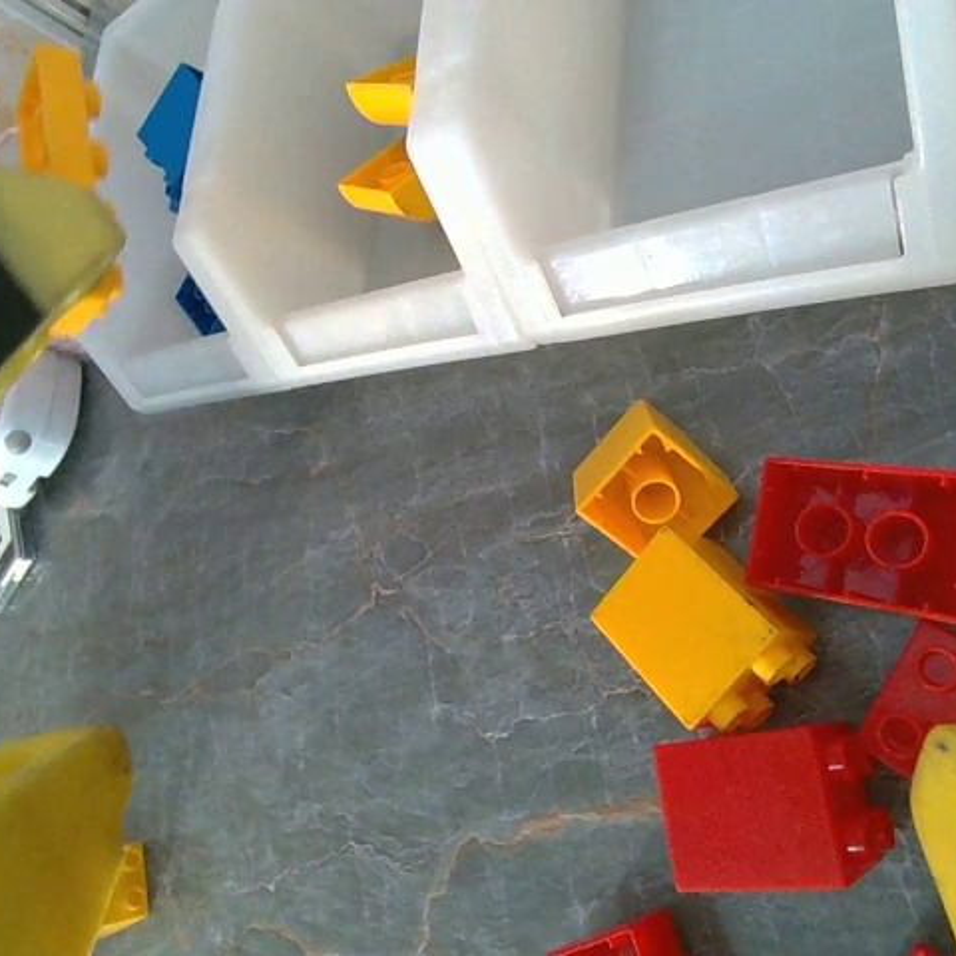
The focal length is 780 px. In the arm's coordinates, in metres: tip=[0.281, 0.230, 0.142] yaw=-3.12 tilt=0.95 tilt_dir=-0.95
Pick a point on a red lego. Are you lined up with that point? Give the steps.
Red lego: at (767, 811)
Spot straight below the gripper: (802, 734)
Offset right in the image ≈ -0.009 m
Offset up in the image ≈ -0.017 m
Image right, in the arm's axes = (cos(yaw), sin(yaw)) = (cos(-3.12), sin(-3.12)) = (-1.000, -0.022)
Image up, in the arm's axes = (-sin(yaw), cos(yaw)) = (0.022, -1.000)
Move = offset right * image right + offset up * image up = -0.009 * (-1.000, -0.022) + (-0.017) * (0.022, -1.000) = (0.009, 0.017) m
Goal = tip + move = (0.281, 0.230) + (0.009, 0.017) = (0.290, 0.247) m
Length of the move = sqrt(0.009^2 + 0.017^2) = 0.019 m
Lined up (within 0.02 m)? 0.019 < 0.02, so yes
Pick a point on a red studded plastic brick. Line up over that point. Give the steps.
Red studded plastic brick: at (869, 536)
Spot straight below the gripper: (802, 734)
Offset right in the image ≈ 0.016 m
Offset up in the image ≈ 0.042 m
Image right, in the arm's axes = (cos(yaw), sin(yaw)) = (cos(-3.12), sin(-3.12)) = (-1.000, -0.022)
Image up, in the arm's axes = (-sin(yaw), cos(yaw)) = (0.022, -1.000)
Move = offset right * image right + offset up * image up = 0.016 * (-1.000, -0.022) + 0.042 * (0.022, -1.000) = (-0.015, -0.042) m
Goal = tip + move = (0.281, 0.230) + (-0.015, -0.042) = (0.266, 0.188) m
Length of the move = sqrt((-0.015)^2 + (-0.042)^2) = 0.045 m
Lined up before moving (within 0.02 m)? 0.045 >= 0.02, so no
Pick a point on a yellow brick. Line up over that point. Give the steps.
Yellow brick: at (706, 638)
Spot straight below the gripper: (802, 734)
Offset right in the image ≈ -0.021 m
Offset up in the image ≈ 0.020 m
Image right, in the arm's axes = (cos(yaw), sin(yaw)) = (cos(-3.12), sin(-3.12)) = (-1.000, -0.022)
Image up, in the arm's axes = (-sin(yaw), cos(yaw)) = (0.022, -1.000)
Move = offset right * image right + offset up * image up = -0.021 * (-1.000, -0.022) + 0.020 * (0.022, -1.000) = (0.021, -0.020) m
Goal = tip + move = (0.281, 0.230) + (0.021, -0.020) = (0.302, 0.210) m
Length of the move = sqrt(0.021^2 + (-0.020)^2) = 0.029 m
Lined up before moving (within 0.02 m)? 0.029 >= 0.02, so no
